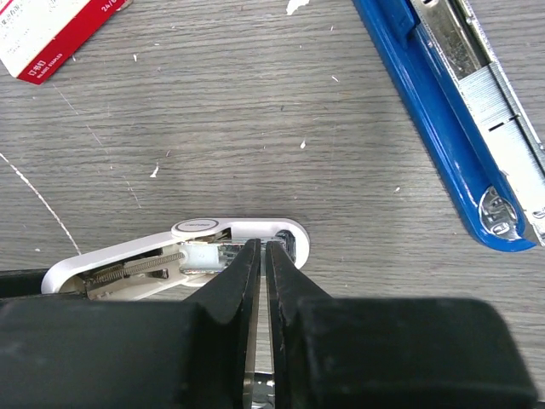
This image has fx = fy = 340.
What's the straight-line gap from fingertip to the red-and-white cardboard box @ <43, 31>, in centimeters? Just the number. 14.3
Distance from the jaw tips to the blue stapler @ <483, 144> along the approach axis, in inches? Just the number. 0.6
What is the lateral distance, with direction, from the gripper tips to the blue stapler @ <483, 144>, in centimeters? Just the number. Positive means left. -8.2
